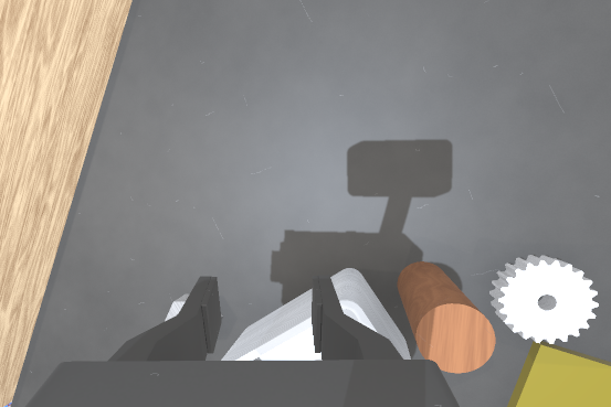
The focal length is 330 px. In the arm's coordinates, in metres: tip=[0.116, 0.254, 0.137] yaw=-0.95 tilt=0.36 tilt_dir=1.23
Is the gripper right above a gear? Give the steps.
Gear: at (552, 307)
Spot straight below the gripper: (309, 245)
Error right in the picture ≈ 0.162 m
Error up in the picture ≈ -0.033 m
Picture right, in the arm's axes = (cos(yaw), sin(yaw)) = (cos(-0.95), sin(-0.95)) = (0.582, -0.813)
Picture up, in the arm's axes = (-sin(yaw), cos(yaw)) = (0.813, 0.582)
Move = error right · picture right + error up · picture up = 0.162 · (0.582, -0.813) + (-0.033) · (0.813, 0.582) = (0.067, -0.151) m
New position = tip + move = (0.116, 0.254) + (0.067, -0.151) = (0.183, 0.103) m
Distance to move = √(0.067² + (-0.151)²) = 0.165 m
Lined up (within 0.02 m)? 0.165 ≥ 0.02, so no
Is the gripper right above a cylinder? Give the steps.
Cylinder: at (444, 320)
Spot straight below the gripper: (309, 245)
Error right in the picture ≈ 0.080 m
Error up in the picture ≈ -0.018 m
Picture right, in the arm's axes = (cos(yaw), sin(yaw)) = (cos(-0.95), sin(-0.95)) = (0.582, -0.813)
Picture up, in the arm's axes = (-sin(yaw), cos(yaw)) = (0.813, 0.582)
Move = error right · picture right + error up · picture up = 0.080 · (0.582, -0.813) + (-0.018) · (0.813, 0.582) = (0.032, -0.076) m
New position = tip + move = (0.116, 0.254) + (0.032, -0.076) = (0.148, 0.178) m
Distance to move = √(0.032² + (-0.076)²) = 0.082 m
Lined up (within 0.02 m)? 0.082 ≥ 0.02, so no
